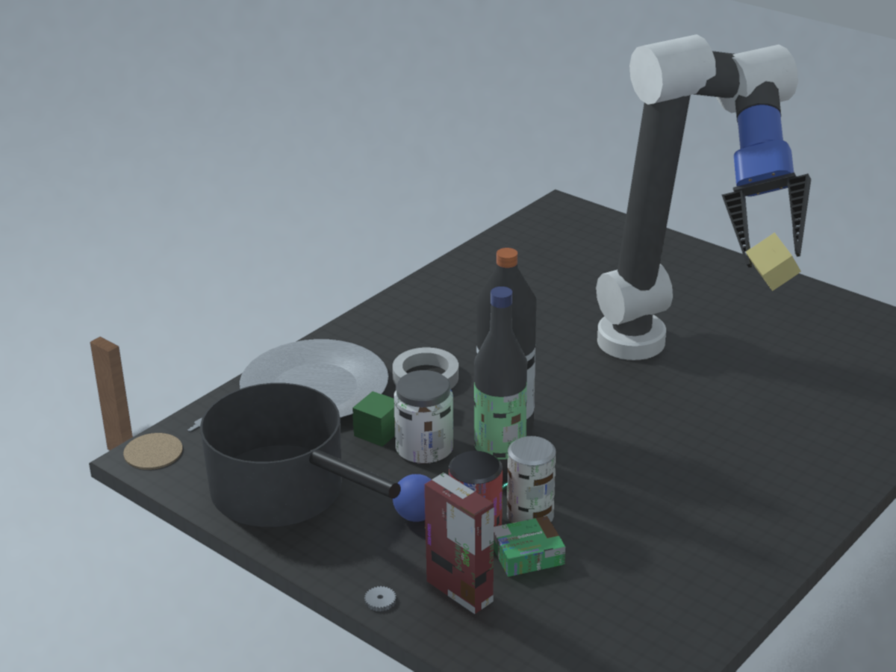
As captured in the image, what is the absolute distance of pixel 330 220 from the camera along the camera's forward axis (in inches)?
191.96

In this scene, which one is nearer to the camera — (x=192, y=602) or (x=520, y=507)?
(x=520, y=507)

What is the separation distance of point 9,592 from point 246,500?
1488mm

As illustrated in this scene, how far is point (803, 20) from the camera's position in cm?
640.3

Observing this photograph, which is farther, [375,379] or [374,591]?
[375,379]

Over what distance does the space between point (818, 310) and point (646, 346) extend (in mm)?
355

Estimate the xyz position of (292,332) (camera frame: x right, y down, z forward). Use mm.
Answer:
(-448, -10, 4288)

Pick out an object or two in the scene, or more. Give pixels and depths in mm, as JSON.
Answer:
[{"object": "gear", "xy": [380, 599], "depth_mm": 1973}, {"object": "ball", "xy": [411, 497], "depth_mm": 2080}]

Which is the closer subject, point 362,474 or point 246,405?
point 362,474

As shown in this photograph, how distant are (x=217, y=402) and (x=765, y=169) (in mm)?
862

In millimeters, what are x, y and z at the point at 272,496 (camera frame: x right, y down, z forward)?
(-245, 225, 2084)

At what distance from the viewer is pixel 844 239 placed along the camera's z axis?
4728mm

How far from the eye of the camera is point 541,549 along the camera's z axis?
79.39 inches

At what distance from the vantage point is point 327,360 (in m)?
2.470

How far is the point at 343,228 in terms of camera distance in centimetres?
482.6

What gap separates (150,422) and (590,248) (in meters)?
1.581

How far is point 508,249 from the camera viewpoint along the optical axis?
2.155 m

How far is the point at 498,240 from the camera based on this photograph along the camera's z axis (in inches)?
111.44
